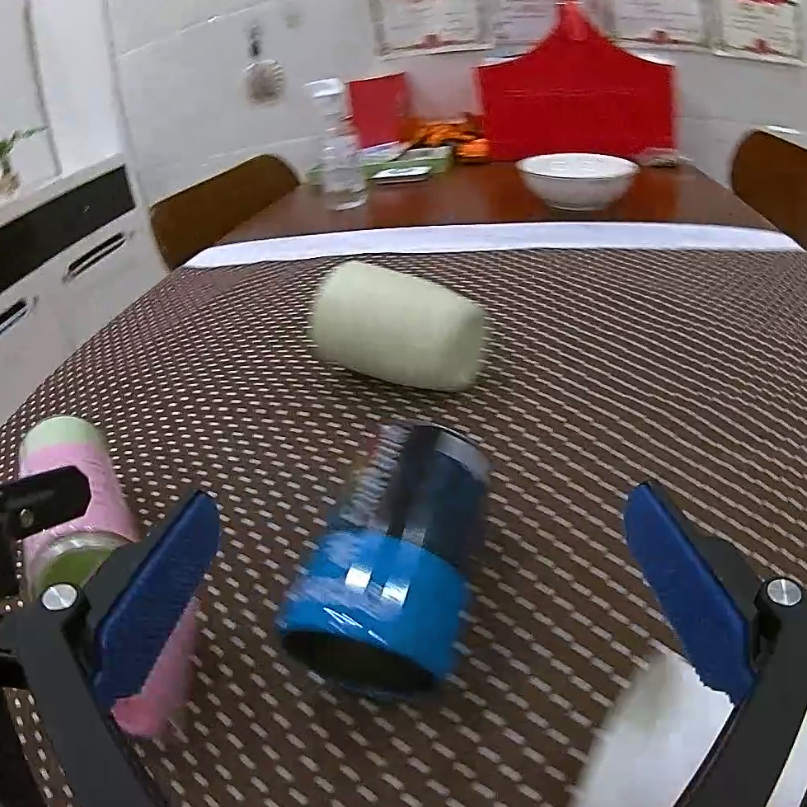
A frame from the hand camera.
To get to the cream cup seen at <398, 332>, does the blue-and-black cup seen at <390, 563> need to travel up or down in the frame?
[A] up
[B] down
A
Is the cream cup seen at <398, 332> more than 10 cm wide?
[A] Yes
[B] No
B
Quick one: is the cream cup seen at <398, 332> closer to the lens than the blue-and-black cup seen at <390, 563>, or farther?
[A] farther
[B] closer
A
